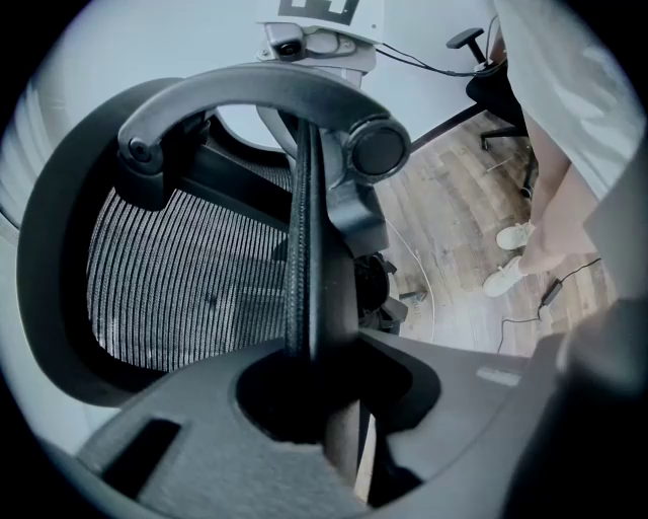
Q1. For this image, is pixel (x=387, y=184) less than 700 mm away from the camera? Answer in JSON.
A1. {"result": false}

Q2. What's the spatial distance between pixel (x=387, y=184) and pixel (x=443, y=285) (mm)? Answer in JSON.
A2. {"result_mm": 900}

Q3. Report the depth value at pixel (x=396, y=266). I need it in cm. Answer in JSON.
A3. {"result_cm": 102.4}

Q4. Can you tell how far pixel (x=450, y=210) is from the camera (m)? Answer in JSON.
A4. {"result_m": 0.783}

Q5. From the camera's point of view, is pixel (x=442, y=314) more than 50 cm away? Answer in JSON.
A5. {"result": true}

